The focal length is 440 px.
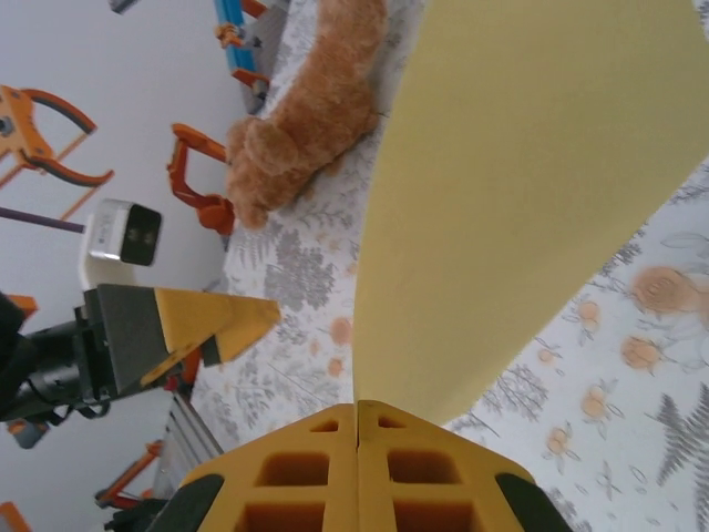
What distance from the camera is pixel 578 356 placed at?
28.4 cm

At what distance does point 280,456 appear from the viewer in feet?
0.23

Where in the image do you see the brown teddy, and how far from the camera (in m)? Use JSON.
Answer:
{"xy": [305, 111], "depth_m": 0.440}

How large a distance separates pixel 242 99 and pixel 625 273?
26.38 inches

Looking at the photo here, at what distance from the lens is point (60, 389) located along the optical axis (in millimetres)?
281

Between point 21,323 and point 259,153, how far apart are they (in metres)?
0.24

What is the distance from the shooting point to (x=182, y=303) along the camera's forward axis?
239 millimetres

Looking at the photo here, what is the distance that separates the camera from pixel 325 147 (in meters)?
0.47

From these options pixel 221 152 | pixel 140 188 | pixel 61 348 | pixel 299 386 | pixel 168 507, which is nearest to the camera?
pixel 168 507

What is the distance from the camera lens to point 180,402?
0.77 meters

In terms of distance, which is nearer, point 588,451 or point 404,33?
point 588,451

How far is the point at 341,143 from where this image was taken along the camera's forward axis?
0.47m

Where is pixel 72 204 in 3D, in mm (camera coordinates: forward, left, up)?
(630, 412, 88)

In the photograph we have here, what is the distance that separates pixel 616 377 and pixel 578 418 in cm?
3.6

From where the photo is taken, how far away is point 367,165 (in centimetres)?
47.8

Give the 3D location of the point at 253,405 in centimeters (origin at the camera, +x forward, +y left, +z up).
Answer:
(58.5, 13.8, -18.8)

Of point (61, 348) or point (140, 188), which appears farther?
point (140, 188)

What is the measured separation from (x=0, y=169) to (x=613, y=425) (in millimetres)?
733
